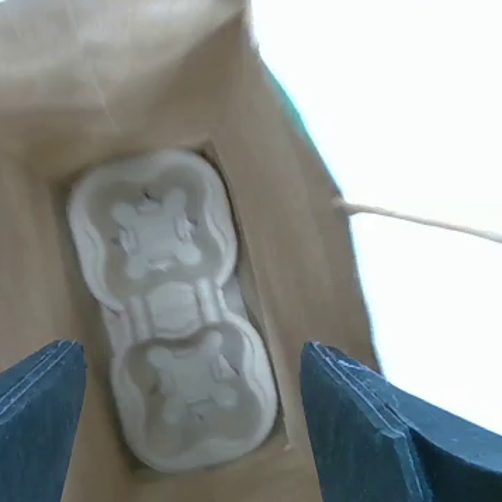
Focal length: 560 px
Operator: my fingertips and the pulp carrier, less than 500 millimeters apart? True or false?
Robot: True.
